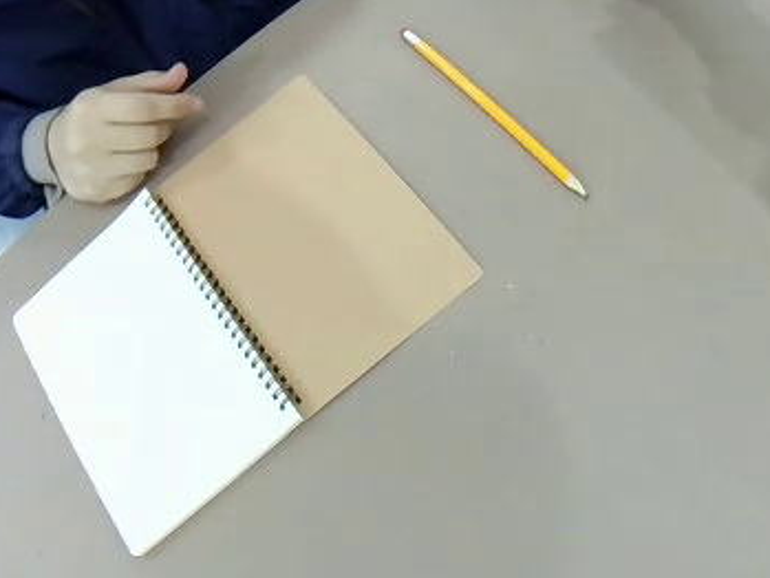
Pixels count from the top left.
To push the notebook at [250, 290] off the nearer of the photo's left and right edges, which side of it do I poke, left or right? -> right
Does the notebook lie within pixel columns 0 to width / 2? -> yes
